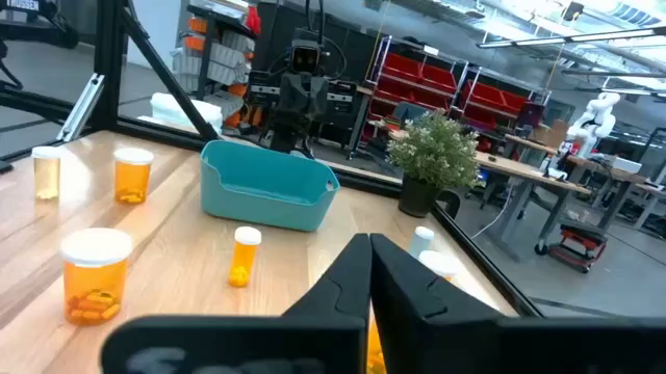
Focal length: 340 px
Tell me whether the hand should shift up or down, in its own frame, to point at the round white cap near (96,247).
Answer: The gripper should go down.
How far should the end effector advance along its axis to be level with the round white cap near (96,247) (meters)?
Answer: Looks like 0.13 meters.
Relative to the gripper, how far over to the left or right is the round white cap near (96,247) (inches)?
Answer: Estimate: 8 inches to the left.
